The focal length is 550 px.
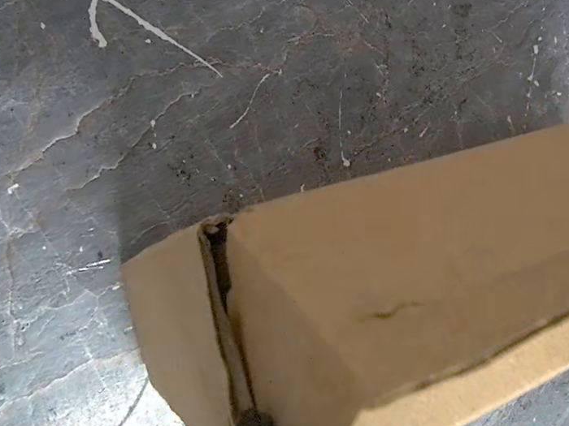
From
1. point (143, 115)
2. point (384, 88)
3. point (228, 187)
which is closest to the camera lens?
point (143, 115)

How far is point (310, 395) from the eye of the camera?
0.085 m

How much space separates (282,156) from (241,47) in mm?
55

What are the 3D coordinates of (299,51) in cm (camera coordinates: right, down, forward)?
(0.8, -7.9, 27.2)

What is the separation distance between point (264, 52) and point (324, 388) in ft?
0.683

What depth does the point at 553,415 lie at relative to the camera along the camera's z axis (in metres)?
0.371

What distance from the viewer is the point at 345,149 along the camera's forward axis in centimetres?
28.9

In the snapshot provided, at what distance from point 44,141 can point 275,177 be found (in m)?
0.108

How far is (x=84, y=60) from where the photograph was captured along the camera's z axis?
9.13 inches

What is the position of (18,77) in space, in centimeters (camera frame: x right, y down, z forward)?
(-11.1, -5.4, 22.2)

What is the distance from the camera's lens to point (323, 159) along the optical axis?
0.934 feet

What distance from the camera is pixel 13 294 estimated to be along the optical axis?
232 mm

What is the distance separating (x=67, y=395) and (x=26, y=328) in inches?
1.29

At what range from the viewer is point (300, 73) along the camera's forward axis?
0.274 metres

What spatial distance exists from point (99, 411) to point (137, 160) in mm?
104

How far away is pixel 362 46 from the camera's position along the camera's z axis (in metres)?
0.288

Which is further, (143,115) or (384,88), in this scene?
(384,88)

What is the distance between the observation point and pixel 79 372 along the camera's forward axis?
0.247 meters

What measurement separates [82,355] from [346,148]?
156mm

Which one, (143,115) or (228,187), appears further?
(228,187)

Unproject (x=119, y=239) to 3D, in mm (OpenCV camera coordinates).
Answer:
(-73, 10, 247)

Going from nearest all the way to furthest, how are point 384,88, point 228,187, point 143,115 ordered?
1. point 143,115
2. point 228,187
3. point 384,88

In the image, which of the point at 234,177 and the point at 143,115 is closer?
the point at 143,115
